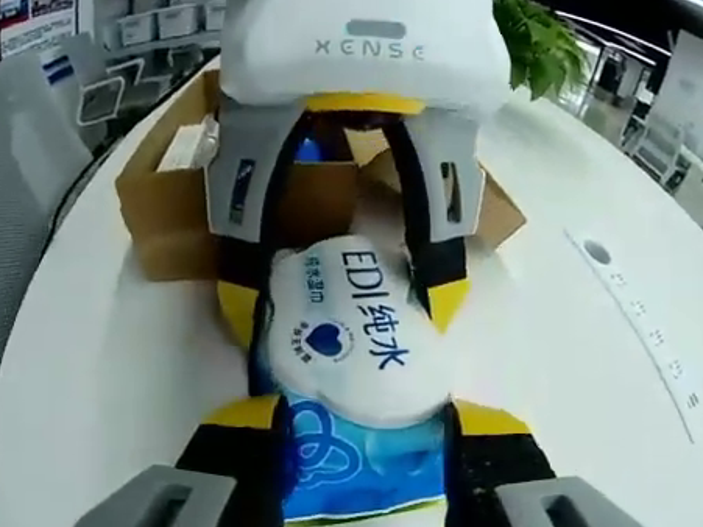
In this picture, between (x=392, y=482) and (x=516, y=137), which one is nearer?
(x=392, y=482)

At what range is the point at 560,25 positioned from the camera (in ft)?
1.292

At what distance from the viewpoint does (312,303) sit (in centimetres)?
14.1

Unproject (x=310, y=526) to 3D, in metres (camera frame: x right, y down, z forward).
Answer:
(-0.021, 0.128, 0.121)

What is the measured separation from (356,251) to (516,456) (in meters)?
0.126

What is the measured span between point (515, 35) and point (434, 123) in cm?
55.9

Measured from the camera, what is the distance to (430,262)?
0.459 ft

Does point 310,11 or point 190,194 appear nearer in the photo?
point 310,11

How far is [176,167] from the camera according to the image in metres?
0.214

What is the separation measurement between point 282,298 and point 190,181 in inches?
3.69

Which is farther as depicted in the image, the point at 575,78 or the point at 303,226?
the point at 575,78

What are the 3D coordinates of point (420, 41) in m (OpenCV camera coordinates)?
(0.012, -0.041, 0.049)

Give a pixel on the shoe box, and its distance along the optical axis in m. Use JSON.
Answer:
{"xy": [166, 214], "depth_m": 0.182}

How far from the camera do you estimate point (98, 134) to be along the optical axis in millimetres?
1661

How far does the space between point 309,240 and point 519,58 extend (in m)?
0.544

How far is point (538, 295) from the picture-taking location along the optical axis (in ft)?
0.827

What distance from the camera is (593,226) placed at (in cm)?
34.9

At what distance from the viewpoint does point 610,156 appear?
2.053 ft
